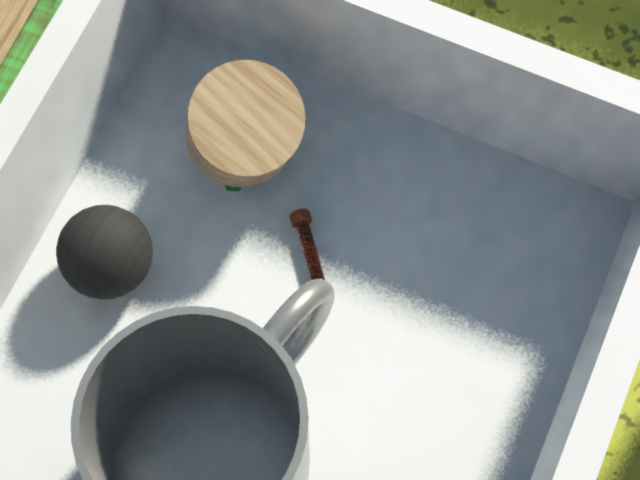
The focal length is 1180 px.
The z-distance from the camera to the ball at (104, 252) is 475 millimeters.
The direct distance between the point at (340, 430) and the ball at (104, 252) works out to 121 millimeters.
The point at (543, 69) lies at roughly 466 millimeters from the camera.
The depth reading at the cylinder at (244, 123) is 482 millimeters.
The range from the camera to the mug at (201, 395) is 489 millimeters.
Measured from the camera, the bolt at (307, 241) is 510 millimeters away.
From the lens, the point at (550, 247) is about 517 millimeters away.
